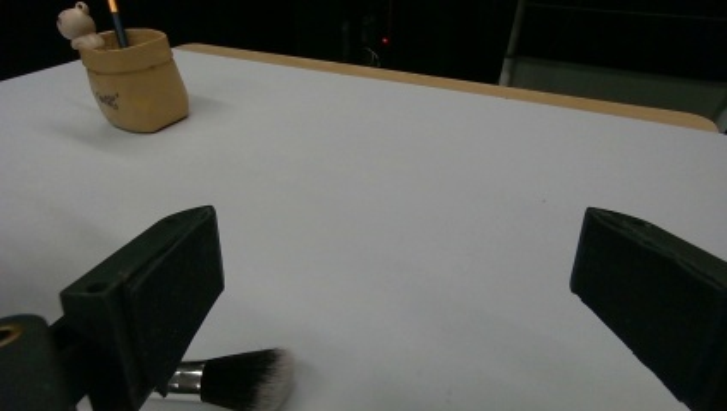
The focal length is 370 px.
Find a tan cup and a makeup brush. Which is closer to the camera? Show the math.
Tan cup: at (134, 79), depth ≈ 32.1 cm
Makeup brush: at (244, 381), depth ≈ 14.9 cm
Depths: 14.9 < 32.1
Answer: makeup brush
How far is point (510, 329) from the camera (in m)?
0.173
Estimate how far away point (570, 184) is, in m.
0.265
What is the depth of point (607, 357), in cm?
16.1
